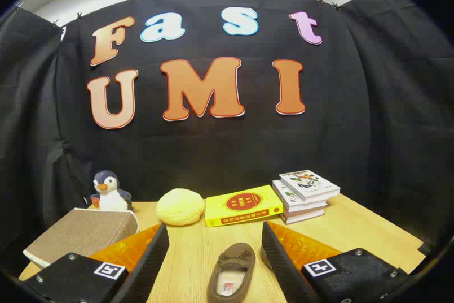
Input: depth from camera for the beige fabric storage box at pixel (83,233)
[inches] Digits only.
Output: 11.4
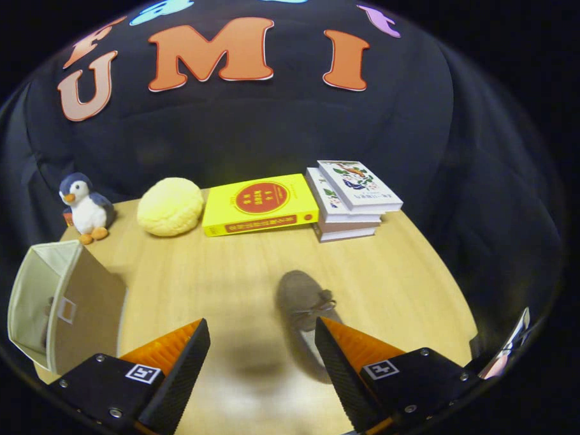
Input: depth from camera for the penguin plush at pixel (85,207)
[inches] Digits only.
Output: 16.4
